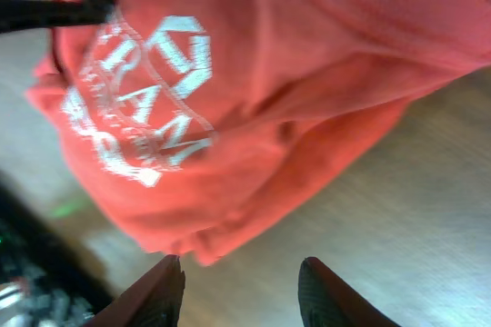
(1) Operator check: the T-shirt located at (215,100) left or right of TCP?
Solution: Left.
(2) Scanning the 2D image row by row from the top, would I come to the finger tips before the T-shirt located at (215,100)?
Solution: No.
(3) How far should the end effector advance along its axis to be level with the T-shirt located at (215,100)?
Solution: 6.8 centimeters.
